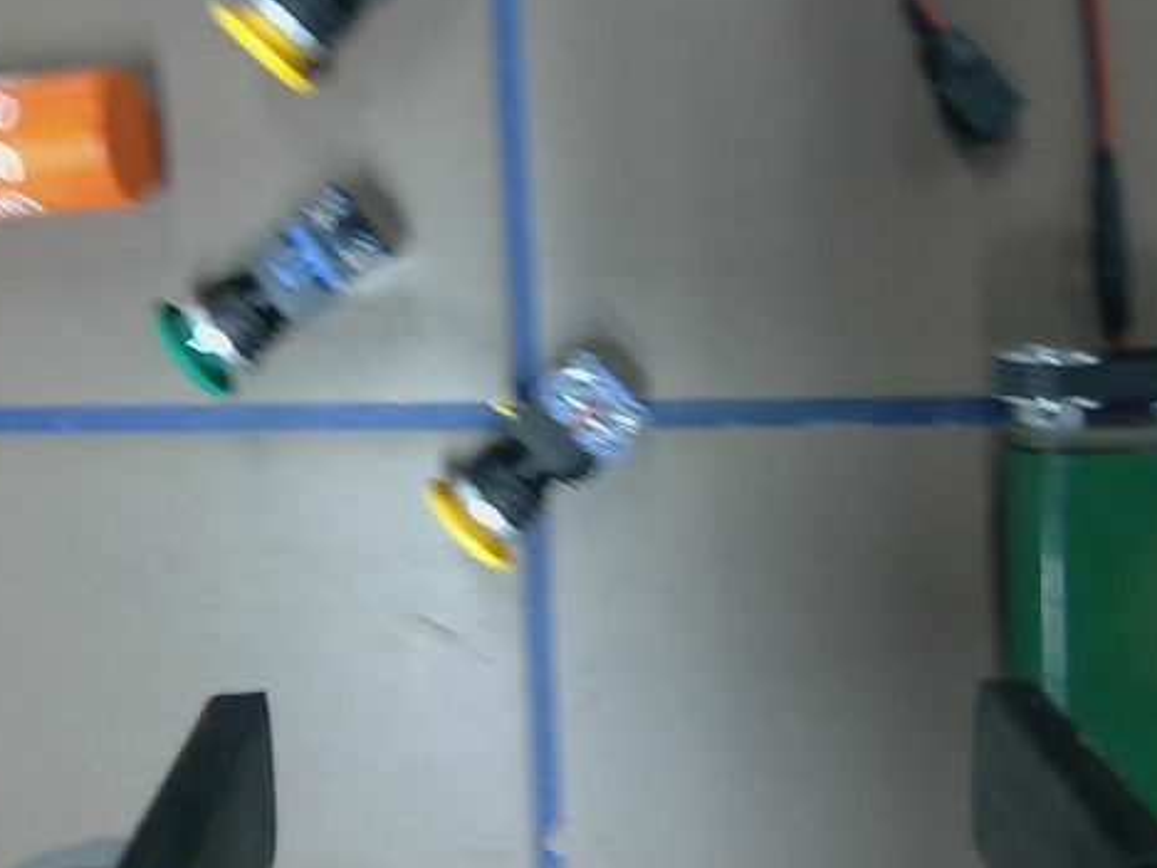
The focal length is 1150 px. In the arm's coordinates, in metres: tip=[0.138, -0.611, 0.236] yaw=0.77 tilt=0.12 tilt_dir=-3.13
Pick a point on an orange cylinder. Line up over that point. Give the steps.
Orange cylinder: at (3, 147)
Spot straight below the gripper: (624, 447)
Gap right in the image ≈ -0.202 m
Gap up in the image ≈ 0.106 m
Image right, in the arm's axes = (cos(yaw), sin(yaw)) = (cos(0.77), sin(0.77)) = (0.718, 0.696)
Image up, in the arm's axes = (-sin(yaw), cos(yaw)) = (-0.696, 0.718)
Move = gap right * image right + gap up * image up = -0.202 * (0.718, 0.696) + 0.106 * (-0.696, 0.718) = (-0.219, -0.064) m
New position = tip + move = (0.138, -0.611) + (-0.219, -0.064) = (-0.081, -0.675) m
Length of the move = sqrt((-0.219)^2 + (-0.064)^2) = 0.228 m
Lined up to begin with (within 0.02 m)? 0.228 >= 0.02, so no
